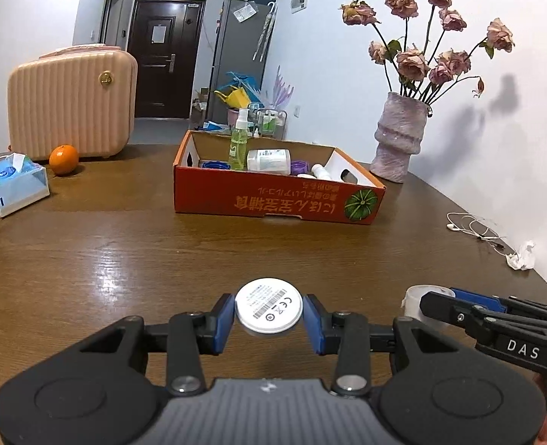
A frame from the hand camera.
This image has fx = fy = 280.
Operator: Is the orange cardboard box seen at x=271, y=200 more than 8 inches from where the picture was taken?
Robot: Yes.
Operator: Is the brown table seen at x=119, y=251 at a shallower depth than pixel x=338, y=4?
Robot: Yes.
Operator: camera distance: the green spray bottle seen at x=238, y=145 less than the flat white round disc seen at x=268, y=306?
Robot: No.
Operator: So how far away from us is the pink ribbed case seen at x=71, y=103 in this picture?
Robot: 0.432 meters.
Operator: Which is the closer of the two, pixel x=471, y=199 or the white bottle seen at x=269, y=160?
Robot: The white bottle seen at x=269, y=160.
